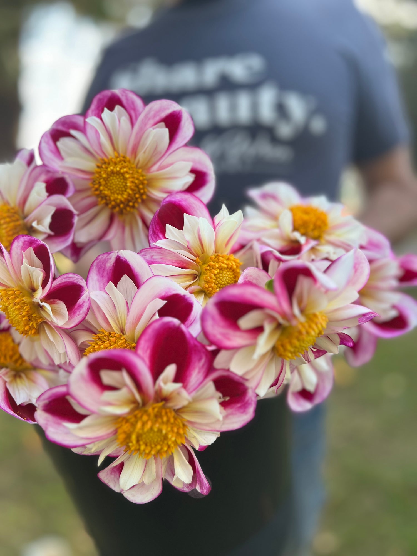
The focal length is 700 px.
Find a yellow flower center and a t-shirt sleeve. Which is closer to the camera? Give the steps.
Yellow flower center: pixel (151, 431), depth ~ 33.1 cm
T-shirt sleeve: pixel (375, 96), depth ~ 96.8 cm
Compare the depths: 33.1 < 96.8
Closer to the camera: yellow flower center
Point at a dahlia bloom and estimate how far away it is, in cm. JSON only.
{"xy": [147, 410], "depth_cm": 32.7}
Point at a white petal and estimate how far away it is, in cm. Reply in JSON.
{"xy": [131, 471], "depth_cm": 34.0}
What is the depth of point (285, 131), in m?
0.902
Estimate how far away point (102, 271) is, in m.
0.348
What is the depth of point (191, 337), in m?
0.316
